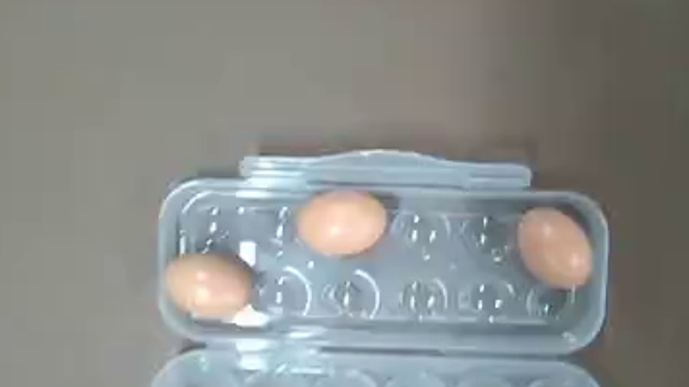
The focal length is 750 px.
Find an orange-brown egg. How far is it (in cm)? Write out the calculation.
Location: (206, 283)
Opposite edges: (165, 286), (250, 286)
Span in the image = 250 - 165 = 85 px
Real span: about 5.4 cm
Depth = focal length * real span / span in the image = 750 * 5.4 / 85 = 47.6 cm
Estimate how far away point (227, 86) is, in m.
0.510
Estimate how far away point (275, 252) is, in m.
0.517
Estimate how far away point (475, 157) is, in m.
0.515
